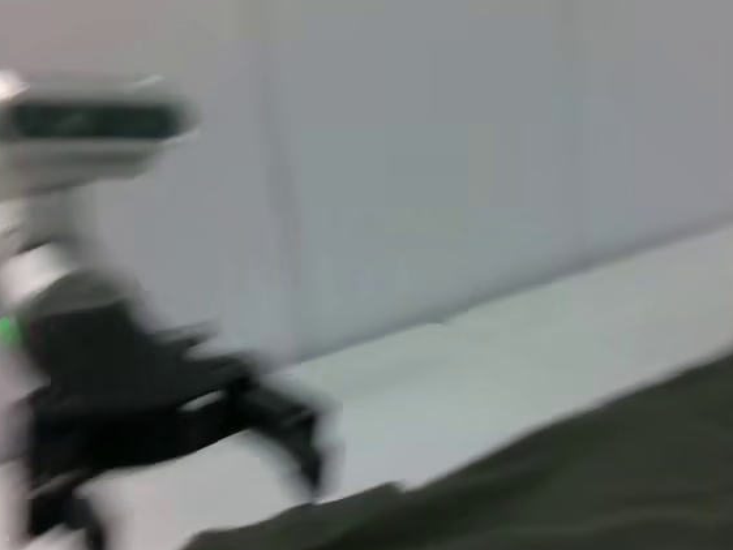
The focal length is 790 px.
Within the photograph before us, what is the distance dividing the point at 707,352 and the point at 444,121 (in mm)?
400

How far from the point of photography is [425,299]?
3.211ft

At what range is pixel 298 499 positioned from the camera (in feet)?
2.043

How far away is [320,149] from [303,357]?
0.796 feet

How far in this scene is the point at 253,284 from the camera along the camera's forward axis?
34.90 inches

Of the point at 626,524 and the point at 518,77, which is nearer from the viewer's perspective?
the point at 626,524

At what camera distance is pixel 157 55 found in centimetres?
79.9

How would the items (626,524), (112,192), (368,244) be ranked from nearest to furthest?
(626,524) < (112,192) < (368,244)

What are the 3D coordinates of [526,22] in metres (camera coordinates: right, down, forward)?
(0.192, -0.303, 0.946)

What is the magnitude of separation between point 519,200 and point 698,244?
10.39 inches

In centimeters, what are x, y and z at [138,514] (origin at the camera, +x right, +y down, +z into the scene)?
(-18.4, 19.4, 65.3)

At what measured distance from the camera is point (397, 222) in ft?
3.083

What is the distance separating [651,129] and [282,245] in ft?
1.737

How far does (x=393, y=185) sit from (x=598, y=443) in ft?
1.408

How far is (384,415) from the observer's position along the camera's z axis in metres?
0.728

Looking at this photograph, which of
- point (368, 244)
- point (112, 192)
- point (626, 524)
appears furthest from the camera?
point (368, 244)

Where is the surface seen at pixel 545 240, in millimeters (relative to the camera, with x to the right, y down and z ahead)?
(236, -46, 1032)

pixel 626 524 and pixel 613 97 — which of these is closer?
pixel 626 524

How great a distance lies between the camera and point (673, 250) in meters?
1.055

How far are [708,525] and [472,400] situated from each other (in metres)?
0.271

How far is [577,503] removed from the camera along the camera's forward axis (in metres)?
0.526

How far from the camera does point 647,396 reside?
655 millimetres

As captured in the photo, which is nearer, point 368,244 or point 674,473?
point 674,473
